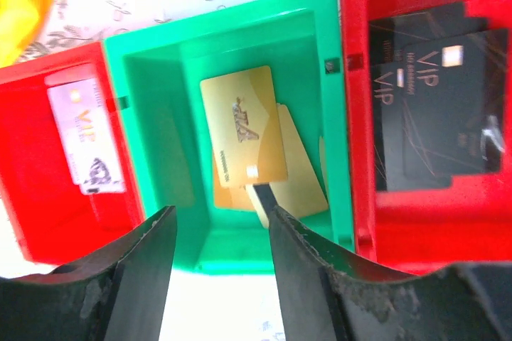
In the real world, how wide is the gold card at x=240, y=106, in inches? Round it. 2 inches
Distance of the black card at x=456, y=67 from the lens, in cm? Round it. 18 centimeters
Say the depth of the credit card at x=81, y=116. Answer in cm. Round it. 26 centimeters
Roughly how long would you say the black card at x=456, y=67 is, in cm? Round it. 8 centimeters
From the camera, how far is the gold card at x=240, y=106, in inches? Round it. 9 inches
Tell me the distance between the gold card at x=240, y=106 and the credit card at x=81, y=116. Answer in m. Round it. 0.13 meters
